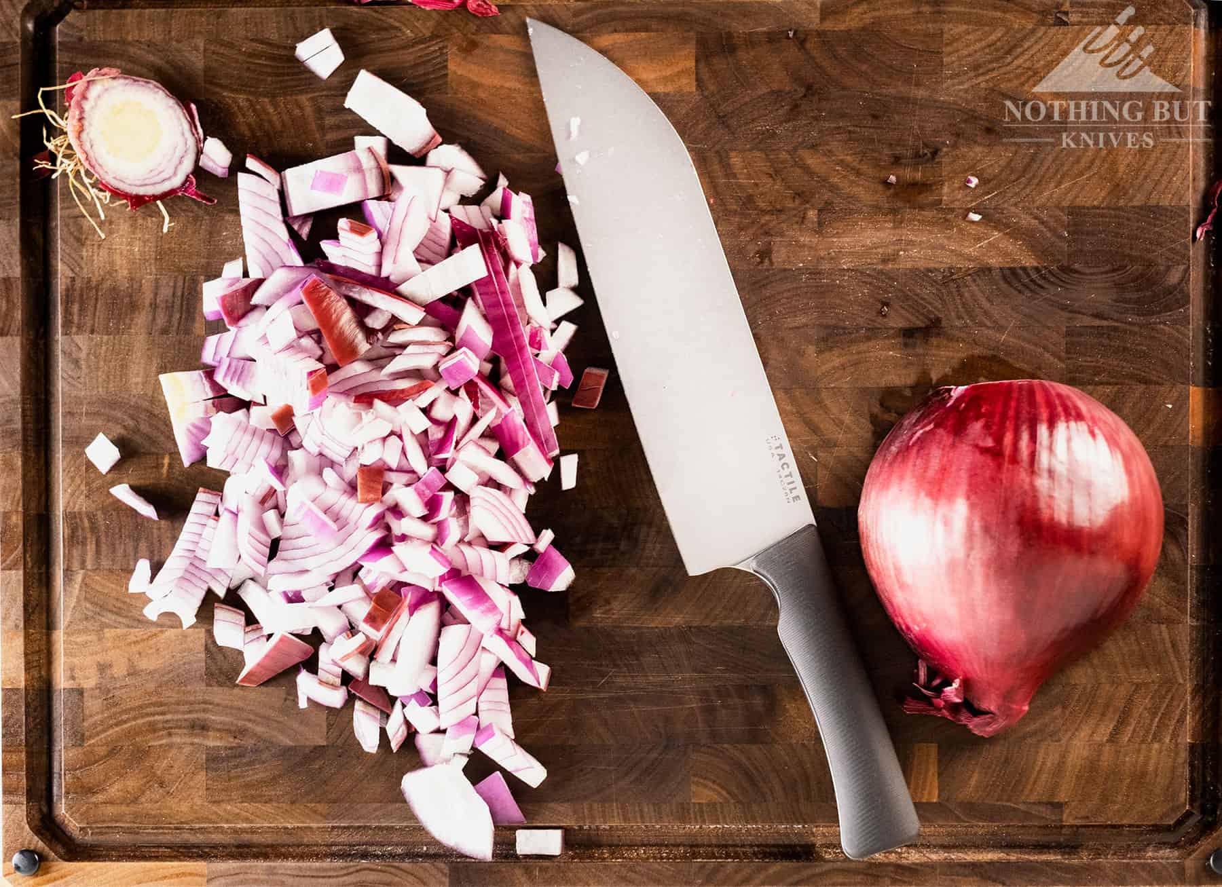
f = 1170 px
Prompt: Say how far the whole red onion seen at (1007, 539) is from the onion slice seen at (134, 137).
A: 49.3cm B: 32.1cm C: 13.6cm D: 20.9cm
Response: B

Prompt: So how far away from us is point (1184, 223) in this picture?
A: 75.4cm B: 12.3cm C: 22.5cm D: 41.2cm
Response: D

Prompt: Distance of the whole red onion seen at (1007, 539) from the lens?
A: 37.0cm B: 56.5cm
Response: A

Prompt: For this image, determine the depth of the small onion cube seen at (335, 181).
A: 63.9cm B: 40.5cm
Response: B

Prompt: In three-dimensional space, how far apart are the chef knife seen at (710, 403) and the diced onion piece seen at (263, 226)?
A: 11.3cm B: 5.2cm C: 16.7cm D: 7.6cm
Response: C

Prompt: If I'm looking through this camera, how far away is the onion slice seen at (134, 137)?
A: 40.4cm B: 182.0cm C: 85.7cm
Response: A

